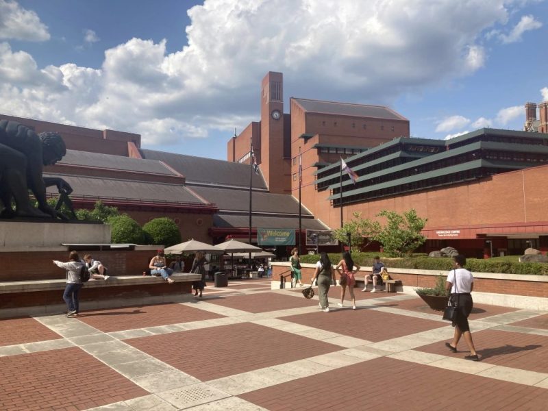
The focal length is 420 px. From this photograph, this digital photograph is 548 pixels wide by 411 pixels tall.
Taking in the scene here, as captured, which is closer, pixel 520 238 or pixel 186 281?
pixel 186 281

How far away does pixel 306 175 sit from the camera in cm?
6881

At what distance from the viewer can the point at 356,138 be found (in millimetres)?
69125

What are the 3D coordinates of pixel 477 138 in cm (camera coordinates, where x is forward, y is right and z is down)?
(4506, 2197, -730)

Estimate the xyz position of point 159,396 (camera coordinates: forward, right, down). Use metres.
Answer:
(5.00, -1.38, 2.29)

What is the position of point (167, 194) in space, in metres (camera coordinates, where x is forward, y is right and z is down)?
(50.38, -12.88, -1.28)

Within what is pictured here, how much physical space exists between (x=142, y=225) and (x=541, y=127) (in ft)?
222

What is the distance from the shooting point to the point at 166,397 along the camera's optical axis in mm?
4965

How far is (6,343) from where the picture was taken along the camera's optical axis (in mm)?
7402

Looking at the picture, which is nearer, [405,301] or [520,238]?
[405,301]

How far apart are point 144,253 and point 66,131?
215ft

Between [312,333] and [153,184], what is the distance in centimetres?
4766

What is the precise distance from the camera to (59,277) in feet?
37.8

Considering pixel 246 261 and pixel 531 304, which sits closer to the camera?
pixel 531 304

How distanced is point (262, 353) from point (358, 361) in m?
1.61

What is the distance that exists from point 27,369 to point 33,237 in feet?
23.1

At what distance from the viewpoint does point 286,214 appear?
62.1 m

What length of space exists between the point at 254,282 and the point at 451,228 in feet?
74.5

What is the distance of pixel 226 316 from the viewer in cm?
1065

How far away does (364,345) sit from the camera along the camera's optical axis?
767 centimetres

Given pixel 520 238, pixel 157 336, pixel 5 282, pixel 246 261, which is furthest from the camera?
pixel 246 261

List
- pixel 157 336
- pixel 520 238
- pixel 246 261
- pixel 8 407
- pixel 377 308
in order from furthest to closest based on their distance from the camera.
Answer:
pixel 246 261
pixel 520 238
pixel 377 308
pixel 157 336
pixel 8 407

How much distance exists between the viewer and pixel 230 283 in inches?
1046
